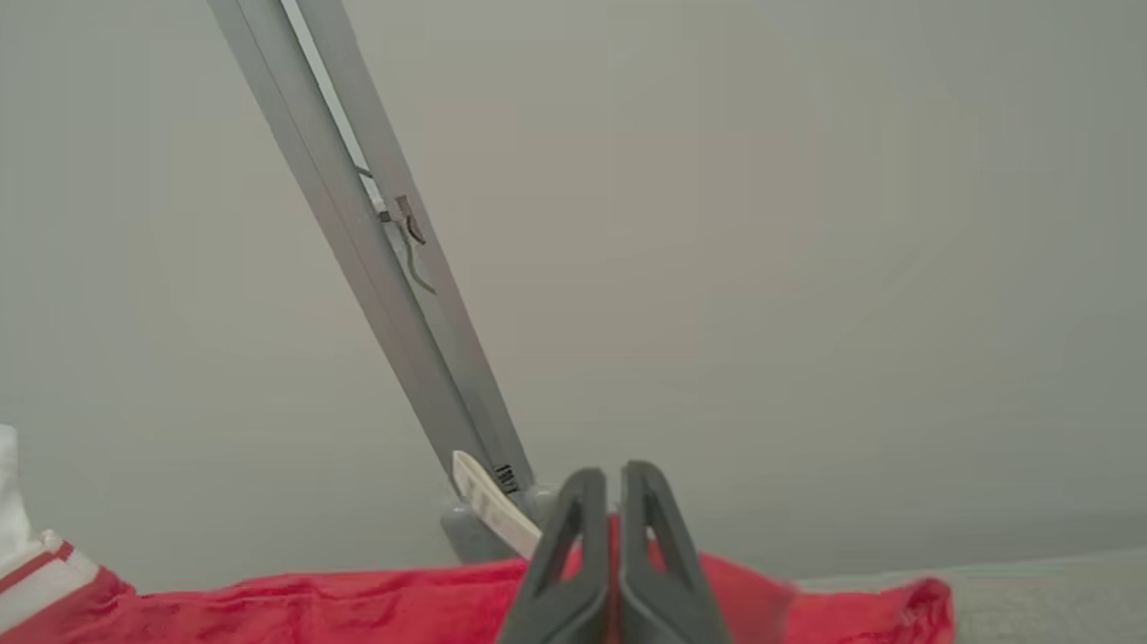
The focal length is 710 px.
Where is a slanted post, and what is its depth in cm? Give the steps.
Location: (335, 185)
Edges: (302, 192), (402, 149)
Apparent size = sqrt((402 - 302)^2 + (192 - 149)^2) = 109 px
Real size ≈ 7.4 cm
Depth = focal length * real size / apparent size = 710 * 7.4 / 109 = 48.2 cm
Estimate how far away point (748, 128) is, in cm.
40.2
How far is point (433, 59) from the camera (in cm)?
41.6
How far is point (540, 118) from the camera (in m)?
0.422
